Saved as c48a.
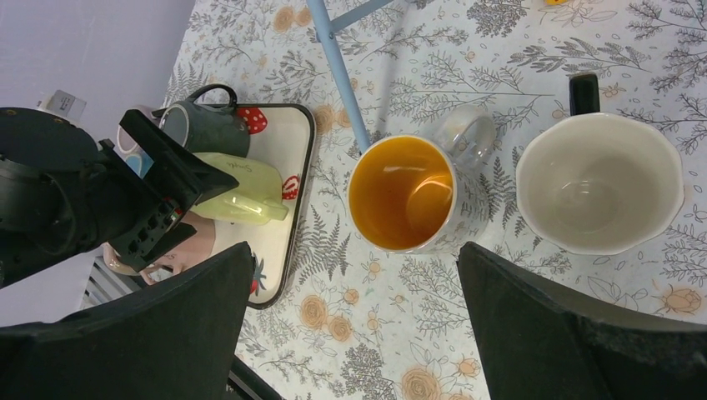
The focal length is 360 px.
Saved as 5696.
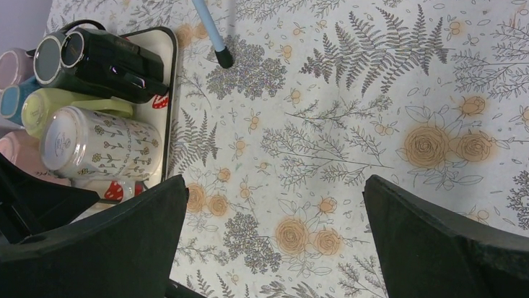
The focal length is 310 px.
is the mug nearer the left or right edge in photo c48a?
right

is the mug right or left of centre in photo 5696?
left

